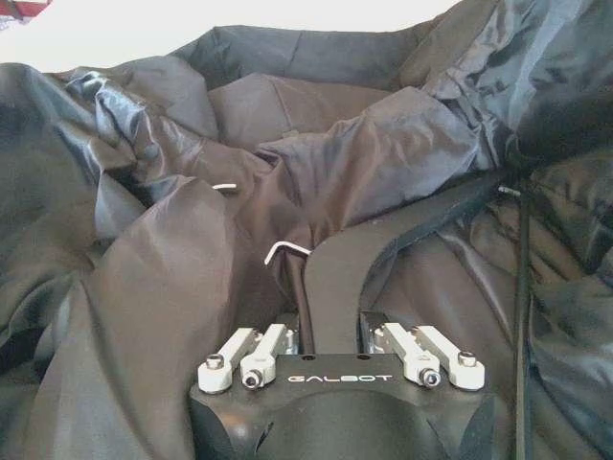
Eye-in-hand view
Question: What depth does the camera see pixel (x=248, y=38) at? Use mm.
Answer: About 433 mm.

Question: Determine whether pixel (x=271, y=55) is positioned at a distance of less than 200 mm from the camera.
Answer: Nope.

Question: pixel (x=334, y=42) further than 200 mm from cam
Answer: Yep.

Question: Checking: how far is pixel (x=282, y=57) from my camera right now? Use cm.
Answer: About 44.3 cm.

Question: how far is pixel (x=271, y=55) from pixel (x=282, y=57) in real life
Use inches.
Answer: About 0.5 in.

